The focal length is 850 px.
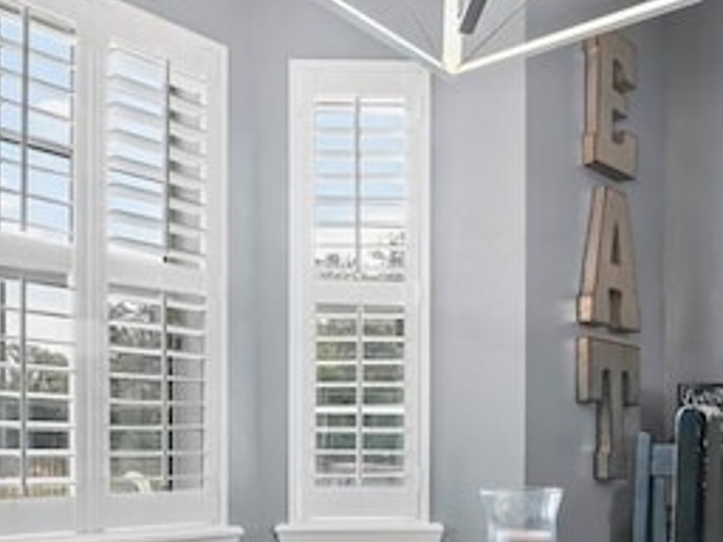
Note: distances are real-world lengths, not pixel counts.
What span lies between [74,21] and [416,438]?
1.82 m

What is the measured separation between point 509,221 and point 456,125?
0.43 metres

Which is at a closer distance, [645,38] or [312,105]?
[312,105]

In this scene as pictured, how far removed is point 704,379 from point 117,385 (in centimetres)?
257

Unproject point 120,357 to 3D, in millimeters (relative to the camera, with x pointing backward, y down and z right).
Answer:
(-2919, 307, -814)

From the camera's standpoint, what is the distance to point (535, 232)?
328 centimetres

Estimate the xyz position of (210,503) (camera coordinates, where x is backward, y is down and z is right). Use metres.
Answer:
(-3.05, 0.86, -0.55)

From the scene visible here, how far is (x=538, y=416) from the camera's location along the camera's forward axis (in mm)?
3118

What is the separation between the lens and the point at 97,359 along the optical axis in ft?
9.33

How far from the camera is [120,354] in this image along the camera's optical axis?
2.90 meters

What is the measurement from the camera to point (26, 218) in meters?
2.77

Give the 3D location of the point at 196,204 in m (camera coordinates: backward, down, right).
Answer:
(-3.23, -0.22, -0.60)

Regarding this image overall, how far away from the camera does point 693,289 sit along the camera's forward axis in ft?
12.9

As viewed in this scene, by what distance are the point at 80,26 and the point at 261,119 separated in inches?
28.1

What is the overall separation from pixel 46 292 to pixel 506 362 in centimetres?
161

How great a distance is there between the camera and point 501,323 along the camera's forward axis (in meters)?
3.20

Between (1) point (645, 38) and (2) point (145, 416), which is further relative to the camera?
(1) point (645, 38)

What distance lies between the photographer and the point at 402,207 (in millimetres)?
3373

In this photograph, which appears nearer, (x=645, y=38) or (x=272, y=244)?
(x=272, y=244)

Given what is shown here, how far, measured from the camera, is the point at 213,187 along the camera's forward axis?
327 cm

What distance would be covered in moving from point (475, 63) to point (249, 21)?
1.75 metres
